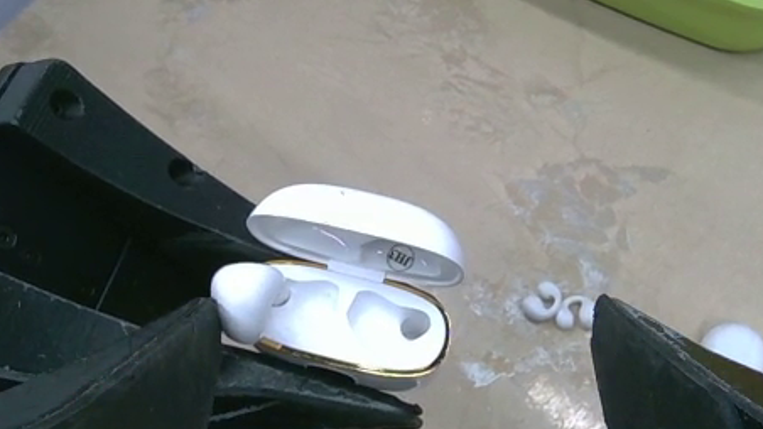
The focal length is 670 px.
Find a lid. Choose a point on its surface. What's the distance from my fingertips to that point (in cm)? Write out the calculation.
Where the fingertips would meet: pixel (407, 313), depth ≈ 14.9 cm
Lid: pixel (378, 235), depth ≈ 15.1 cm
Forward = object depth - fingertip depth = 15.1 - 14.9 = 0.2 cm
Right of the fingertips ≈ -0.6 cm
Down from the fingertips ≈ -1.7 cm
Straight-line distance = √(forward² + right² + down²) = √(0.2² + (-0.6)² + (-1.7)²) = 1.8 cm
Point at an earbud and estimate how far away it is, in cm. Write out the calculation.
Position in the image: (248, 289)
Edge pixels: (214, 275), (269, 314)
Size in pixels = √((269 - 214)² + (314 - 275)²) = 67 px
Actual size ≈ 1.5 cm
Depth = focal length · actual size / size in pixels = 670 · 1.5 / 67 = 15.0 cm
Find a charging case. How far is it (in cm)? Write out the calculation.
Position in the image: (357, 316)
Edge pixels: (330, 367), (367, 193)
Size in pixels = √((367 - 330)² + (367 - 193)²) = 178 px
Actual size ≈ 4.2 cm
Depth = focal length · actual size / size in pixels = 670 · 4.2 / 178 = 15.8 cm
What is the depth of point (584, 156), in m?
0.488
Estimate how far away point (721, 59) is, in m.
0.504
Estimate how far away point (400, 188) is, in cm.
49.8
